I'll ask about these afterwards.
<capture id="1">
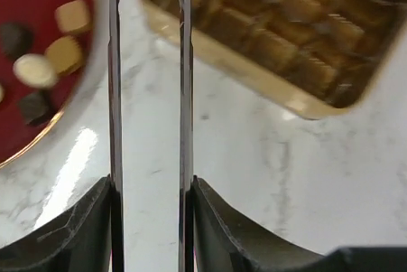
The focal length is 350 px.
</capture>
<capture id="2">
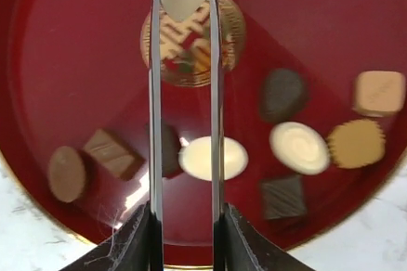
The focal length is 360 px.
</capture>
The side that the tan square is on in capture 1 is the left.
